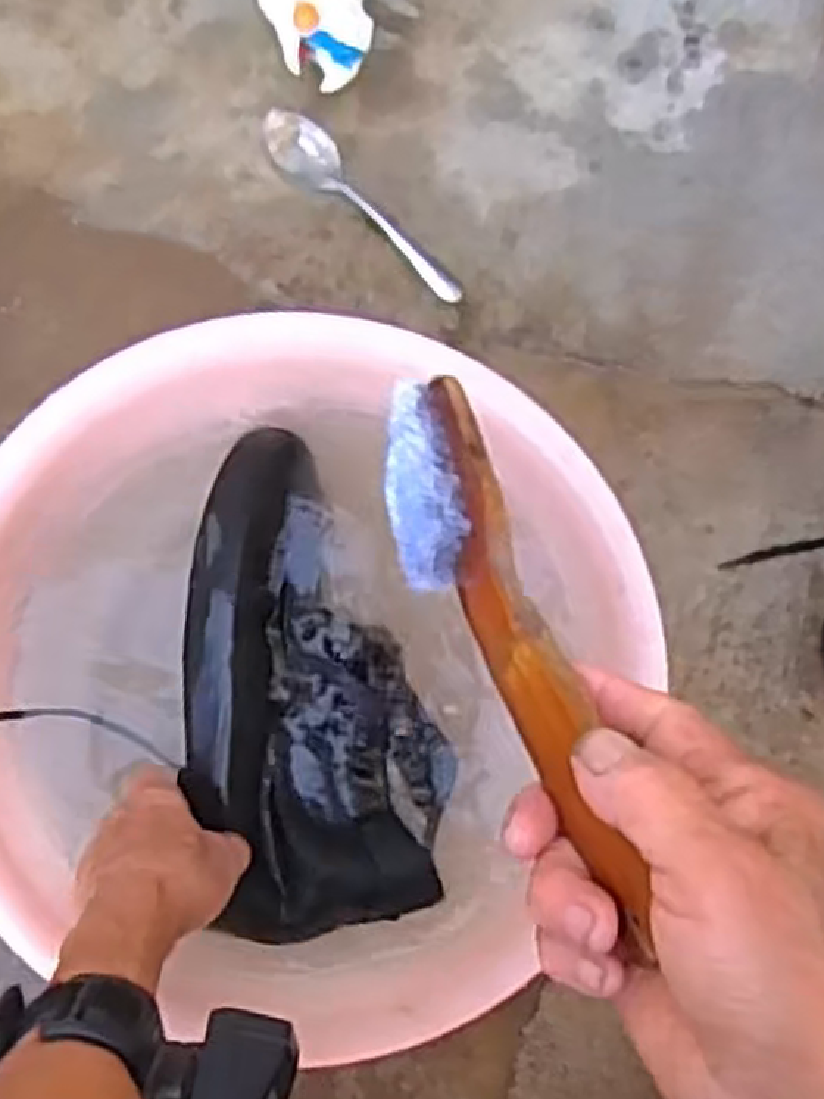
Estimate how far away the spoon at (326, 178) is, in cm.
71.9
